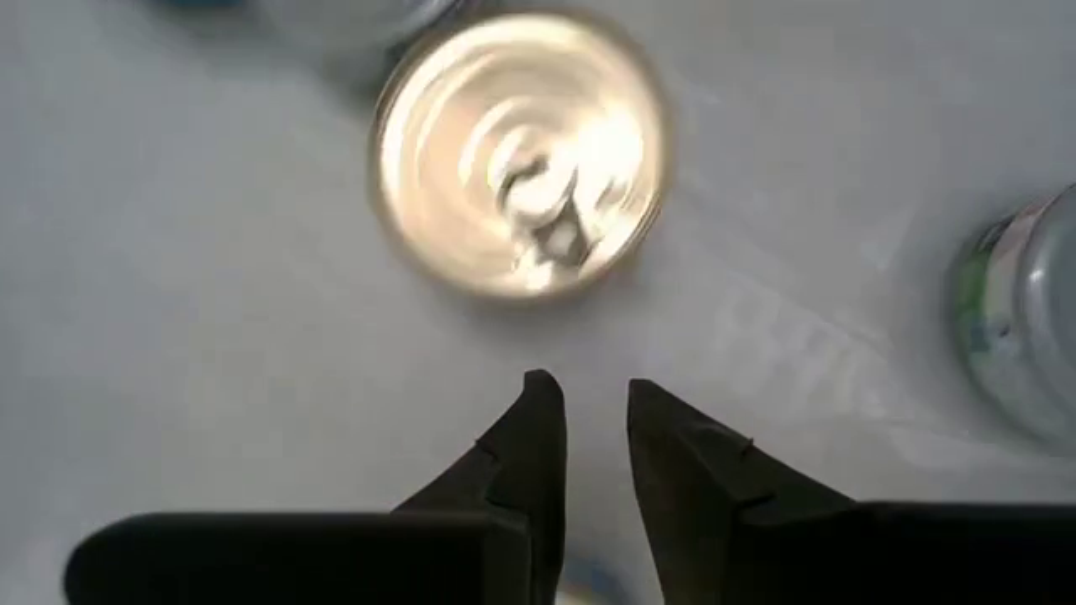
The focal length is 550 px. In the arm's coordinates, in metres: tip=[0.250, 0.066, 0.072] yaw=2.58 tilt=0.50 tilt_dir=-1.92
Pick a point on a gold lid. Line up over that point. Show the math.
Gold lid: pixel (522, 155)
Where the gripper would land: (601, 389)
Gap right in the picture: about -0.021 m
Gap up in the picture: about 0.065 m
Picture right, in the arm's axes = (cos(yaw), sin(yaw)) = (cos(2.58), sin(2.58)) = (-0.846, 0.533)
Picture up, in the arm's axes = (-sin(yaw), cos(yaw)) = (-0.533, -0.846)
Move = gap right * picture right + gap up * picture up = -0.021 * (-0.846, 0.533) + 0.065 * (-0.533, -0.846) = (-0.017, -0.066) m
New position = tip + move = (0.250, 0.066) + (-0.017, -0.066) = (0.233, 0.000) m
Distance to move = sqrt((-0.017)^2 + (-0.066)^2) = 0.068 m
Lined up before moving (within 0.02 m)? 0.068 >= 0.02, so no
